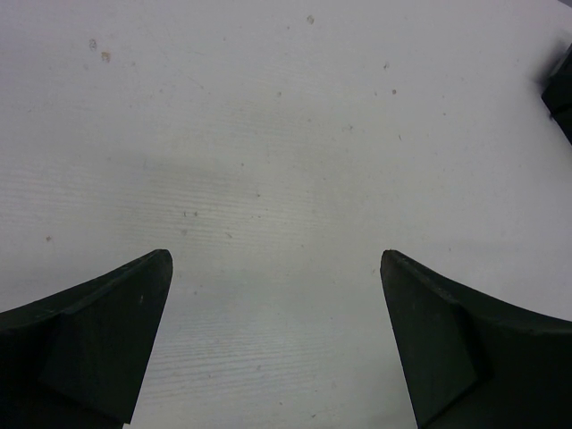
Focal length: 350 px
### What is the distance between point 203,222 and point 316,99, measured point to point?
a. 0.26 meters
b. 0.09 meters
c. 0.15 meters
c. 0.15 meters

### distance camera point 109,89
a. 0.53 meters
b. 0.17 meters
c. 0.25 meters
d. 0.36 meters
c. 0.25 meters

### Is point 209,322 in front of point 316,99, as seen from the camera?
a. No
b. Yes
b. Yes

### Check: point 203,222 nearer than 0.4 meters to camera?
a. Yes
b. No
a. Yes

